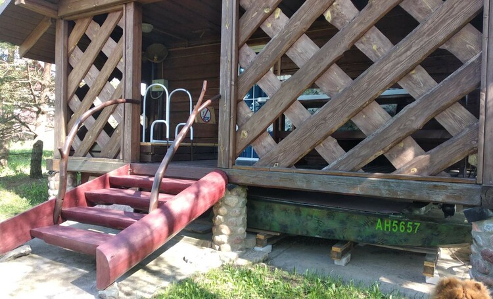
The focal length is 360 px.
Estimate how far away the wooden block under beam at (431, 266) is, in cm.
327.0
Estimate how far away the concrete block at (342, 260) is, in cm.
367.5
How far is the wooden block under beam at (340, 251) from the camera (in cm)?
367.2
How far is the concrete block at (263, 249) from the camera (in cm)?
403.5
